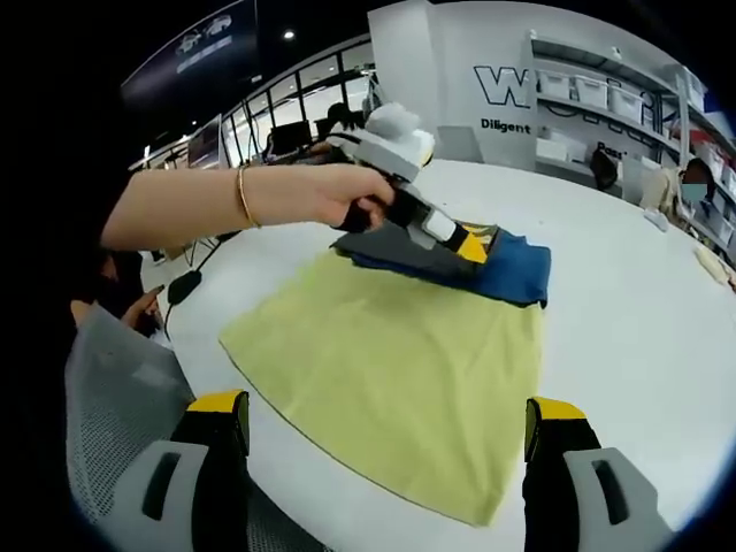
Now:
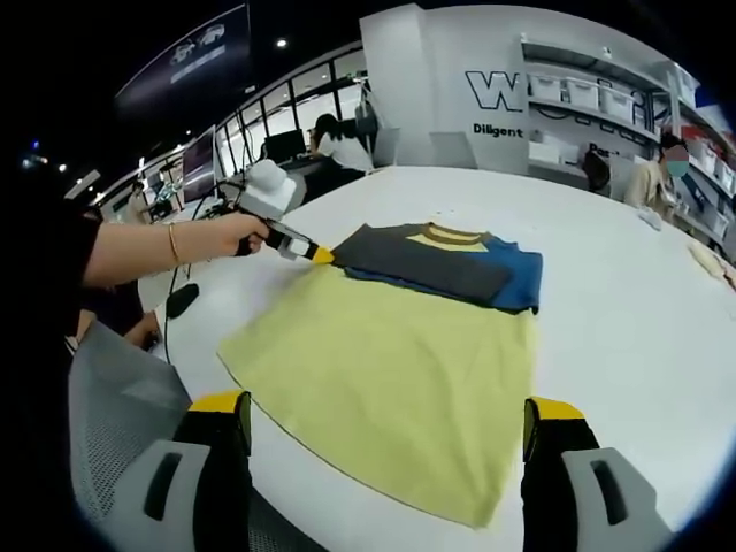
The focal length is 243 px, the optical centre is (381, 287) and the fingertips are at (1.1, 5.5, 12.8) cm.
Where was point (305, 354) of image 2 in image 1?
[308, 341]
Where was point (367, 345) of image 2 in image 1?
[372, 334]
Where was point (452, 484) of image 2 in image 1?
[454, 480]
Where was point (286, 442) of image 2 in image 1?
[287, 430]
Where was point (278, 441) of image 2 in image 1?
[279, 429]
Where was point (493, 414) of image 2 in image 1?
[498, 408]
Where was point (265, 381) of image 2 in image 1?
[267, 368]
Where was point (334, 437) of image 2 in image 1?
[335, 427]
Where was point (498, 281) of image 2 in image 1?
[506, 273]
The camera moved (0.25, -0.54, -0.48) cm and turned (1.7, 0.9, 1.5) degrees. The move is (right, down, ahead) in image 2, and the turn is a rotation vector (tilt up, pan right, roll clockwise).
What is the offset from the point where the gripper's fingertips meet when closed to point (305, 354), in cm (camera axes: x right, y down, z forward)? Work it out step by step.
Match in image 1: (308, 341)
Lens distortion: small
With the camera's turn undone = (308, 341) rotated by (-1.7, -0.9, -1.5) degrees = (305, 351)
Shift in y = 351 − 354 = -3 px, too small to triangulate
Estimated depth ≈ 26.4 cm
Right of the camera ≈ -8.8 cm
Down from the camera ≈ 7.7 cm
Offset = (right, down, depth) − fingertips = (-8.8, 7.7, 26.4) − (1.1, 5.5, 12.8) = (-9.9, 2.2, 13.6) cm
Between the fingers? no
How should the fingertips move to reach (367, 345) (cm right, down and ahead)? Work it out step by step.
Match in image 1: (372, 334)
Lens distortion: small
With the camera's turn undone = (372, 334) rotated by (-1.7, -0.9, -1.5) degrees = (369, 342)
Shift in y = 342 − 345 = -3 px, too small to triangulate
Estimated depth ≈ 26.5 cm
Right of the camera = (x − centre x) × depth ÷ focal length = (367 − 381) × 26.5 ÷ 243 = -1.5 cm
Down from the camera = (y − centre y) × depth ÷ focal length = (345 − 287) × 26.5 ÷ 243 = 6.3 cm
Offset = (right, down, depth) − fingertips = (-1.5, 6.3, 26.5) − (1.1, 5.5, 12.8) = (-2.6, 0.8, 13.7) cm
Between the fingers? no
